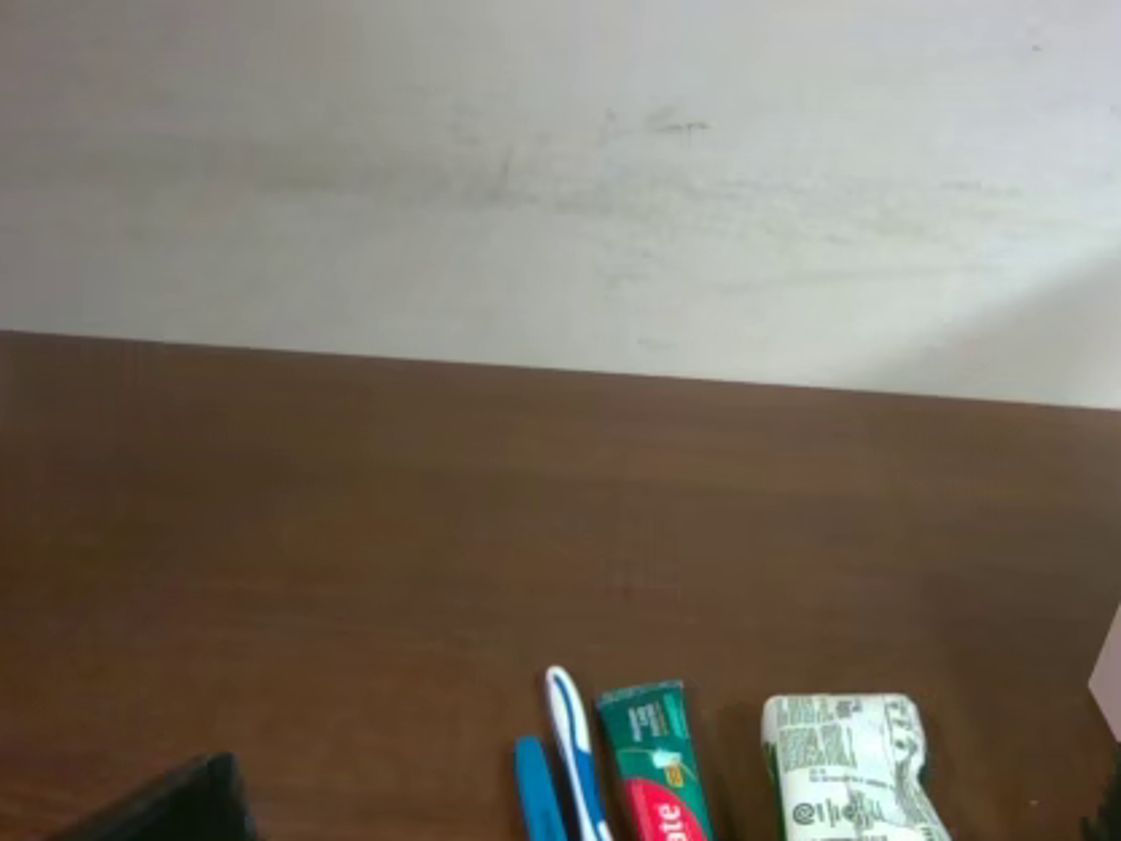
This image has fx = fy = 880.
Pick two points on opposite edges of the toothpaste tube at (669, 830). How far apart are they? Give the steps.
Actual span ≈ 2.2 cm
Endpoints: (641, 838), (709, 821)
Span in pixels = √((709 − 641)² + (838 − 821)²) = 70 px
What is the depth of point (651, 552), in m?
0.441
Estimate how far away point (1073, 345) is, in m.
0.607
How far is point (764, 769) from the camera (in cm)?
32.1
